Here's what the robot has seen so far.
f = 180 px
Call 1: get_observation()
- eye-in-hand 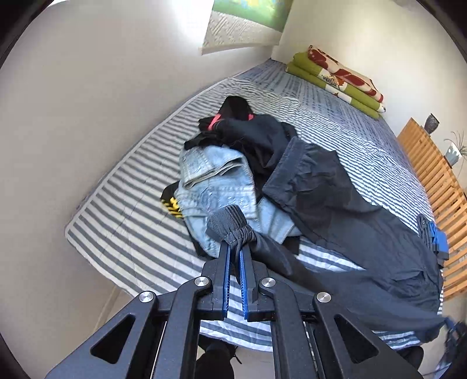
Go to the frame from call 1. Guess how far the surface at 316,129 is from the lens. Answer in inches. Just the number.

24.4

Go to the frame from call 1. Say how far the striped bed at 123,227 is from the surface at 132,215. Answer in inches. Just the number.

1.3

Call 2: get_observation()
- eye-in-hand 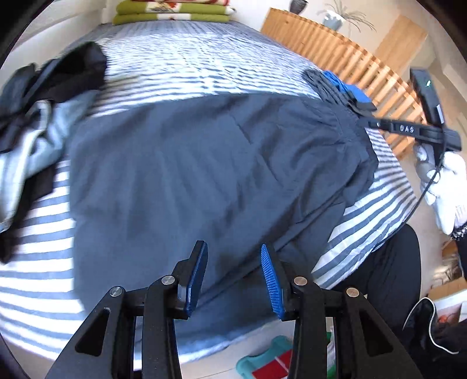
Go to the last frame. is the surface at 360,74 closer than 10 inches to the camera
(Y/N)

N

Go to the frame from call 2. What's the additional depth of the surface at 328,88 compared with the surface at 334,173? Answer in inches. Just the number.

8.2

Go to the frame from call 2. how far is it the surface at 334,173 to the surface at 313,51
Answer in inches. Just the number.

43.2

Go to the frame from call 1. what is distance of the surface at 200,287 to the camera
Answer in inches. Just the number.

2.9

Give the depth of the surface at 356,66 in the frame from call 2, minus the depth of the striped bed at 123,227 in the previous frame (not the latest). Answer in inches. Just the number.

11.6

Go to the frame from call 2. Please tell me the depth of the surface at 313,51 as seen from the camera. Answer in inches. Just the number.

30.8

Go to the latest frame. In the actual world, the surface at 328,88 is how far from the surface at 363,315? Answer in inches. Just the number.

24.4

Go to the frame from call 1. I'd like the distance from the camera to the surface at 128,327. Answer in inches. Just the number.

2.0

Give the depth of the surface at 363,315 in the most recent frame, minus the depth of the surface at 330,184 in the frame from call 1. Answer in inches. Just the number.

-10.1

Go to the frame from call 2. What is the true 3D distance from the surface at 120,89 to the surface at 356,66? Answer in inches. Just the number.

41.2

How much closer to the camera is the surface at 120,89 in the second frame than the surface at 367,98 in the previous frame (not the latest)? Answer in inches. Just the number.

28.0

